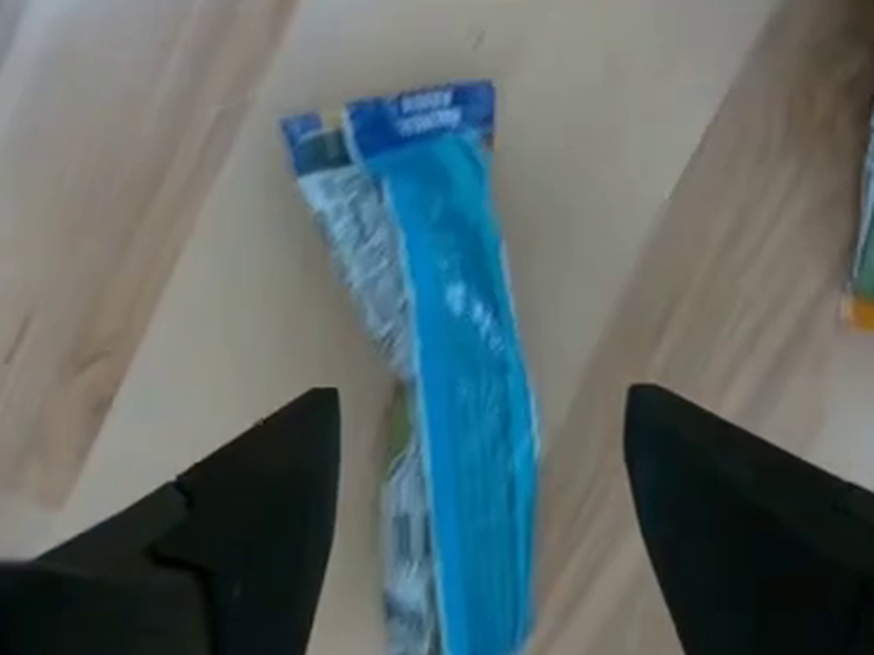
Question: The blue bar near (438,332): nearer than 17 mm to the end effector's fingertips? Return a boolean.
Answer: false

